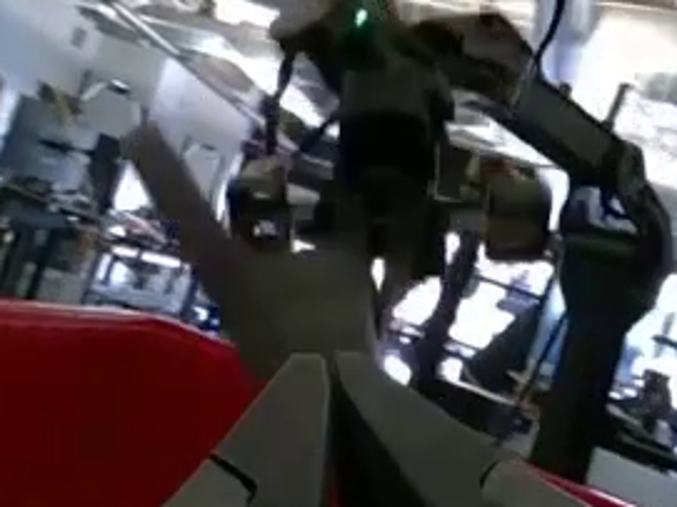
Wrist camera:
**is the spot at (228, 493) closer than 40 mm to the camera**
no

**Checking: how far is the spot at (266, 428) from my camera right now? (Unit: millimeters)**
Around 80 mm.

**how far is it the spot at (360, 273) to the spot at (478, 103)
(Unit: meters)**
0.160 m

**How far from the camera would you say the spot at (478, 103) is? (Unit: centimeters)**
About 54.0 cm.

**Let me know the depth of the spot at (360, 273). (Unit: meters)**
The camera is 0.453 m from the spot at (360, 273).

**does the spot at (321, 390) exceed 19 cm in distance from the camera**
no

